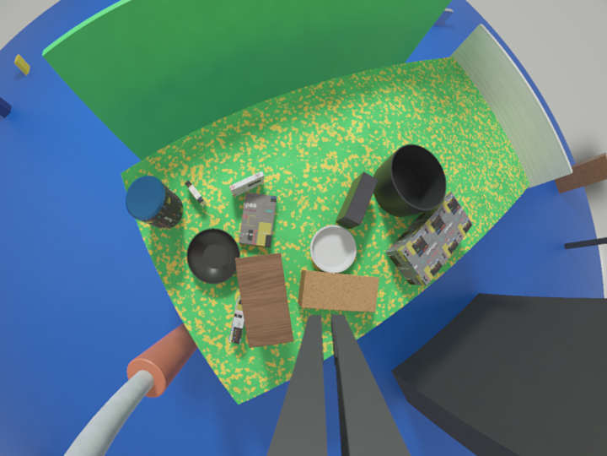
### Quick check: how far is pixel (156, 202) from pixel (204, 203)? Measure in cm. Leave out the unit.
12

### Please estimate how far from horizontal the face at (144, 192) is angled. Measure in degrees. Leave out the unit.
0

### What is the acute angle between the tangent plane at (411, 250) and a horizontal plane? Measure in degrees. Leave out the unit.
0

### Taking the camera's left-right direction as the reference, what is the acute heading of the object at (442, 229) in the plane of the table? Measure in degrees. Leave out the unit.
41

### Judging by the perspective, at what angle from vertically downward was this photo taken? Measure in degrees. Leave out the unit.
12

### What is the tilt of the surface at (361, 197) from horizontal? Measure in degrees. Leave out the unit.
0

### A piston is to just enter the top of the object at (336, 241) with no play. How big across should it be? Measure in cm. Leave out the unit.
8

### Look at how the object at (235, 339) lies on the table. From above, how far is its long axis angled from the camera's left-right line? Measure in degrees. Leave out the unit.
78

